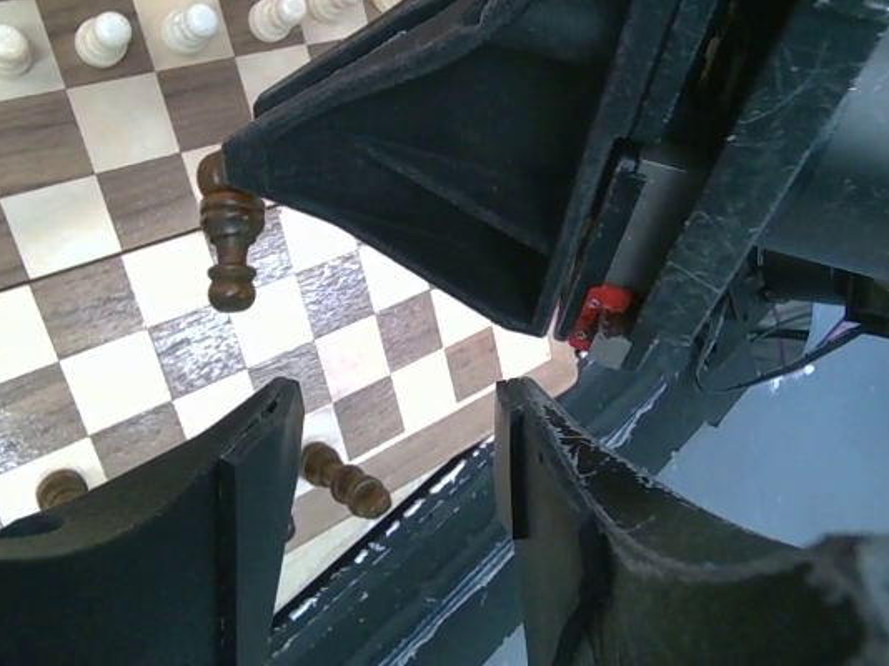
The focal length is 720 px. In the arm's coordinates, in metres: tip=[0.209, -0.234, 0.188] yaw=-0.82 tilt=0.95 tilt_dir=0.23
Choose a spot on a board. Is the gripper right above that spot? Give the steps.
Board: at (25, 173)
Spot straight below the gripper: (195, 323)
Gap right in the picture ≈ -0.056 m
Gap up in the picture ≈ 0.053 m
Picture right, in the arm's axes = (cos(yaw), sin(yaw)) = (cos(-0.82), sin(-0.82)) = (0.682, -0.731)
Picture up, in the arm's axes = (-sin(yaw), cos(yaw)) = (0.731, 0.682)
Move = gap right * picture right + gap up * picture up = -0.056 * (0.682, -0.731) + 0.053 * (0.731, 0.682) = (0.001, 0.077) m
Goal = tip + move = (0.209, -0.234) + (0.001, 0.077) = (0.210, -0.157) m
Distance to move = sqrt(0.001^2 + 0.077^2) = 0.077 m
Lined up (within 0.02 m)? 0.077 >= 0.02, so no
